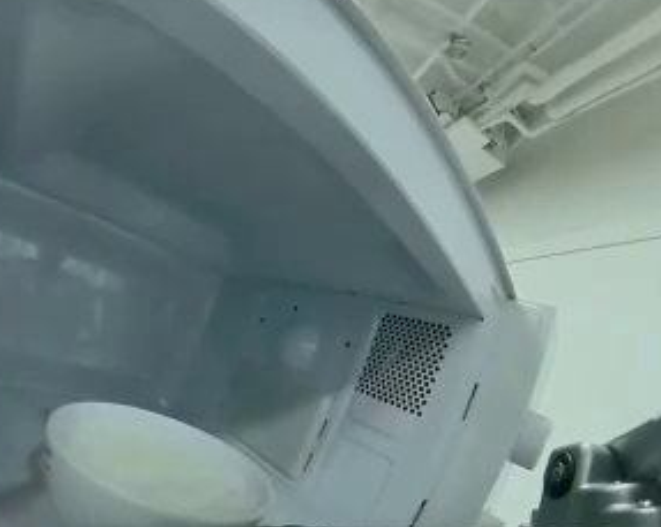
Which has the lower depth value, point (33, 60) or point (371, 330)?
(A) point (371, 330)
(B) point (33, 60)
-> (B)
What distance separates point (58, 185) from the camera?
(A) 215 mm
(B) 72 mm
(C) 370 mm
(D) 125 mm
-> (A)
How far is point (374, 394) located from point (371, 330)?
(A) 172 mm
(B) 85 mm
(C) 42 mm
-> (C)
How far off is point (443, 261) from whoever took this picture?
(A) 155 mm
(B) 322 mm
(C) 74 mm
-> (A)
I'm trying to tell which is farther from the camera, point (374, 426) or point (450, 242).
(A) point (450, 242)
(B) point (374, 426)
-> (B)
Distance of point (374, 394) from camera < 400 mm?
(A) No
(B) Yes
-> (B)
